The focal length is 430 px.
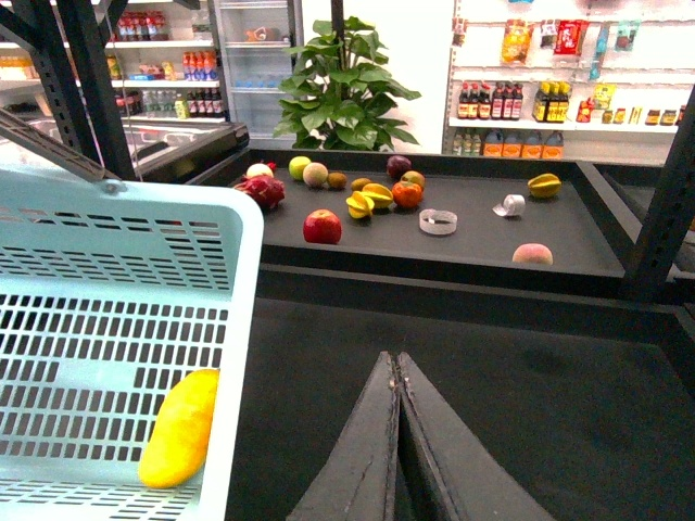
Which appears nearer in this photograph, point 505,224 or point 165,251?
point 165,251

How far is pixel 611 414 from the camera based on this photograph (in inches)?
23.99

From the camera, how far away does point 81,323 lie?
1.712 feet

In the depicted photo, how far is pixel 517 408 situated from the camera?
2.043ft

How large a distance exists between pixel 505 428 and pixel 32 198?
0.610 metres

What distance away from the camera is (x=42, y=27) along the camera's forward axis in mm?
736

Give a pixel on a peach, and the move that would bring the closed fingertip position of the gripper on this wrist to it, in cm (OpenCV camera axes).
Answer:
(531, 254), offset (37.5, -4.7, 80.2)

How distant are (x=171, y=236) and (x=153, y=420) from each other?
223mm

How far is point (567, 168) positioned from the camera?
138.6cm

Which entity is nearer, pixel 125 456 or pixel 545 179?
pixel 125 456

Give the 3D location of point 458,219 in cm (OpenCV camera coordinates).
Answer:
(29.7, -12.5, 116.4)

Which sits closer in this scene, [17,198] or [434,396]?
[434,396]

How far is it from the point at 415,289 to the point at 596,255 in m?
0.499

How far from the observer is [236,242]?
41.0 cm

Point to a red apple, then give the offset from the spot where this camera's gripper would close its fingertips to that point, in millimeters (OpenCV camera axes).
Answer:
(324, 226), offset (-66, -117, 930)

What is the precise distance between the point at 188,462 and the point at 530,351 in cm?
54.6

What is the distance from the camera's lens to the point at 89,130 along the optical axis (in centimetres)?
83.8

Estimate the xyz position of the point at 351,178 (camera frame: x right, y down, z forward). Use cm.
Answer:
(1.0, -29.5, 146.1)

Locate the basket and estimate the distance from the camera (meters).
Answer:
[108,205], 0.373 meters

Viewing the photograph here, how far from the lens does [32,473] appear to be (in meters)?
0.448

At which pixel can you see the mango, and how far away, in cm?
(179, 428), 43.0 cm
